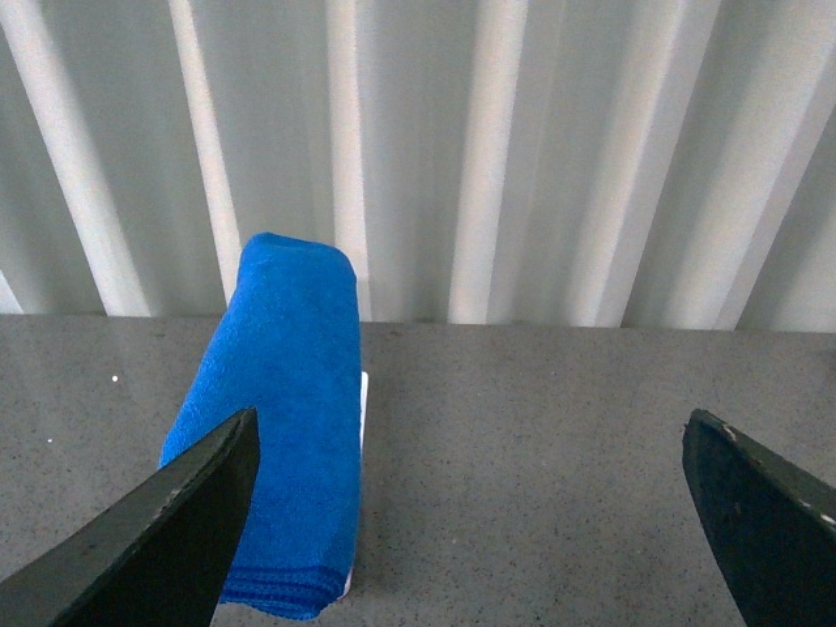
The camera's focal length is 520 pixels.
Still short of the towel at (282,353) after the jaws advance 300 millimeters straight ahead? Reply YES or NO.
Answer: NO
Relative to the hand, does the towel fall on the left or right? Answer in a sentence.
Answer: To reach the towel, the hand has to go left.
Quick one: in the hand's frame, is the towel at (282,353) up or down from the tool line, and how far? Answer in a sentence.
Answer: The up/down move of the end effector in its own frame that lines it up with the towel at (282,353) is 116 millimeters down.
